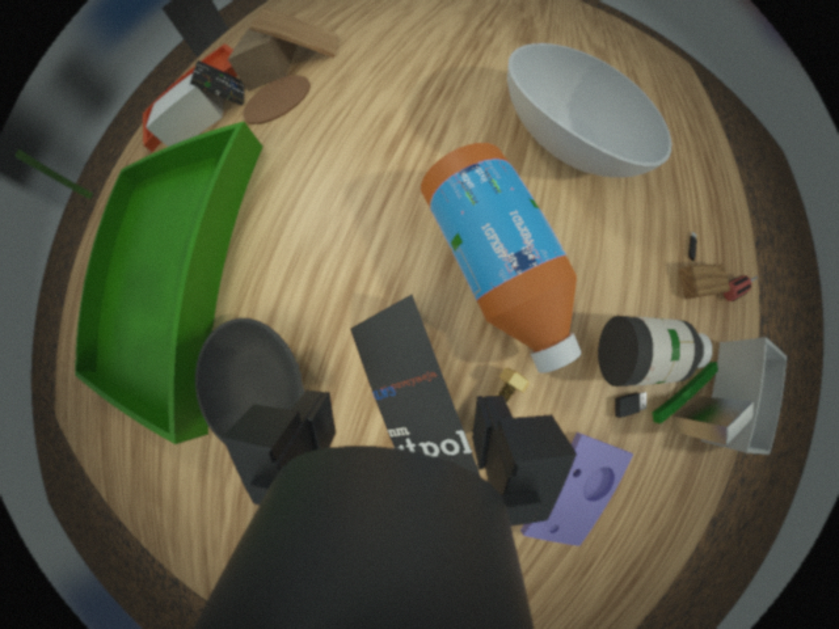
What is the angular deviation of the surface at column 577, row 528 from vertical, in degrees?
90
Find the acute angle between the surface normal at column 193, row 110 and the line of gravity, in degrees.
90
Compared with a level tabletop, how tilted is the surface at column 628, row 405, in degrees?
1
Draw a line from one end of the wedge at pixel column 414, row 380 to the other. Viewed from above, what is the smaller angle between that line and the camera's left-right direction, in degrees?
70
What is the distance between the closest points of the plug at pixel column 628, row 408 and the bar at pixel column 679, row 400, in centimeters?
1.5
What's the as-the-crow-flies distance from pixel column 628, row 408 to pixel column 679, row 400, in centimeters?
6.7
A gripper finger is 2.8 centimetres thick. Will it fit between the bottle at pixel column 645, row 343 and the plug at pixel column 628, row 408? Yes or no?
No.
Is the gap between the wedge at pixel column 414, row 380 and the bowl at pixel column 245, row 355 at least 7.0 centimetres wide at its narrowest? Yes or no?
No.
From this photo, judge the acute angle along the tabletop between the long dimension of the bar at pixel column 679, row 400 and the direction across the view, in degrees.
20
